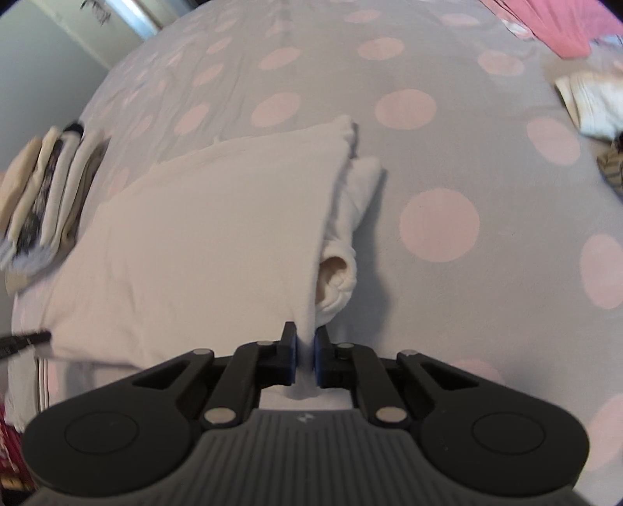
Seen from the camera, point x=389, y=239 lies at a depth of 24.7 cm.
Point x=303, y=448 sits 4.6 cm from the camera.
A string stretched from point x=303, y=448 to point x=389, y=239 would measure 22.0 cm.
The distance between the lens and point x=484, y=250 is 21.4 cm.
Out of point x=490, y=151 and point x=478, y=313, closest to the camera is point x=478, y=313.
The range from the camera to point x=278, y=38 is 44.9 cm.
